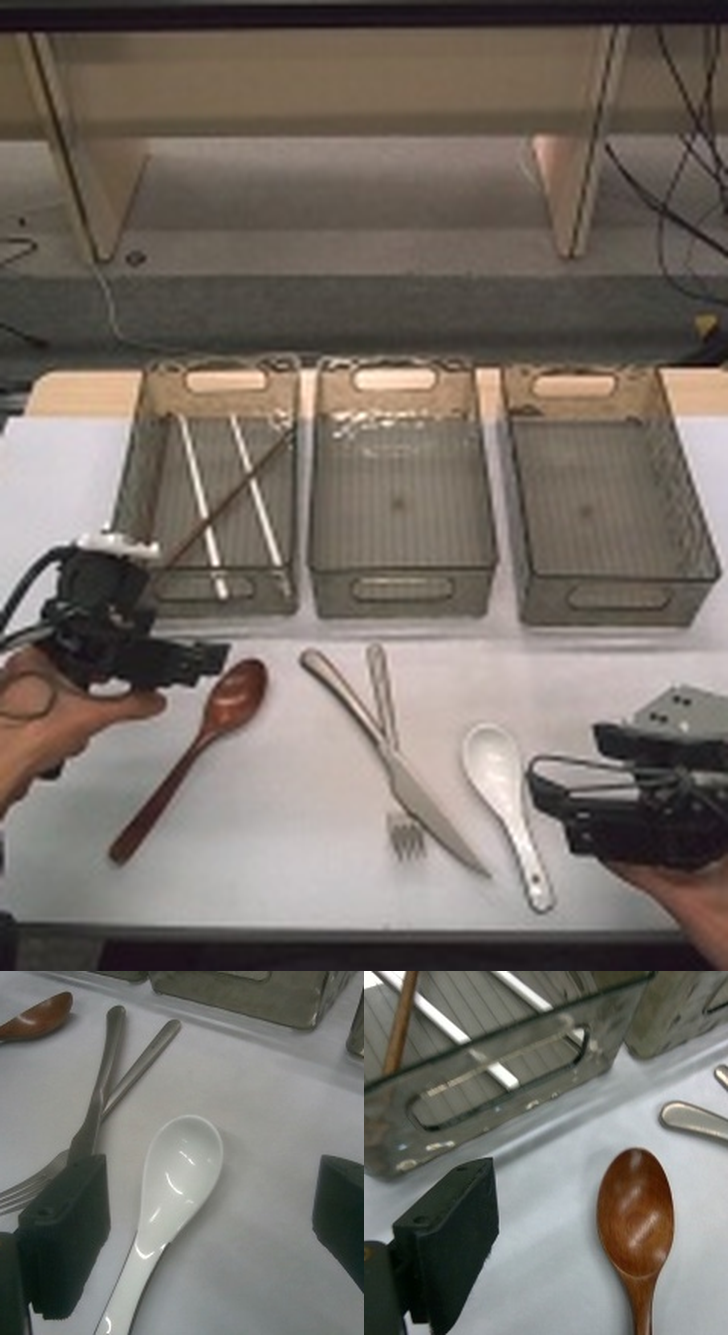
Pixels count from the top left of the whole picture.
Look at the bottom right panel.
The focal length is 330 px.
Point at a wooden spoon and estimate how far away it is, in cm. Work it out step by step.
Position in the image: (636, 1217)
Edges: (601, 1241), (672, 1241)
Span in the image = 672 - 601 = 71 px
Real span: about 3.7 cm
Depth = focal length * real span / span in the image = 330 * 3.7 / 71 = 17.2 cm
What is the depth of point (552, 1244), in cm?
17.0
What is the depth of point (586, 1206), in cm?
17.9
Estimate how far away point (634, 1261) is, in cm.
16.3
